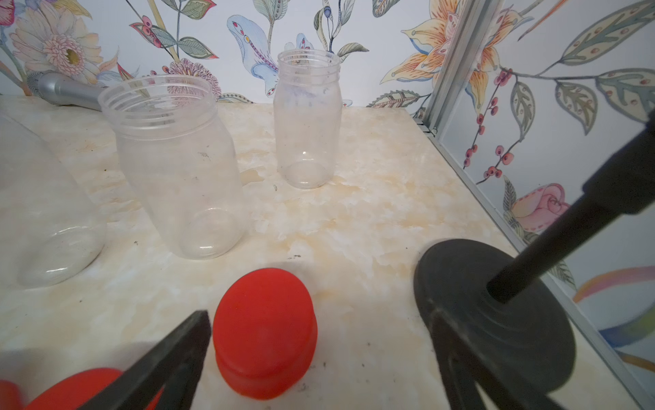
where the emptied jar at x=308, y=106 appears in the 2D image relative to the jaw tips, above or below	above
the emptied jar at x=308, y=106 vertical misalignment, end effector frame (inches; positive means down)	-2.5
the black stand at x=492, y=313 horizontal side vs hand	right
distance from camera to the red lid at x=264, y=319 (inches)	5.9
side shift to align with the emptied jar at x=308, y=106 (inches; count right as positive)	-0.5
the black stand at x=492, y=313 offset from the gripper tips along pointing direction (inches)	2.3
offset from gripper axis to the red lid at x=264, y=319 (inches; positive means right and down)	-1.5, 1.8
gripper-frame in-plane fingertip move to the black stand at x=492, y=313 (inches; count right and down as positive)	5.2, 2.6
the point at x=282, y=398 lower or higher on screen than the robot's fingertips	lower
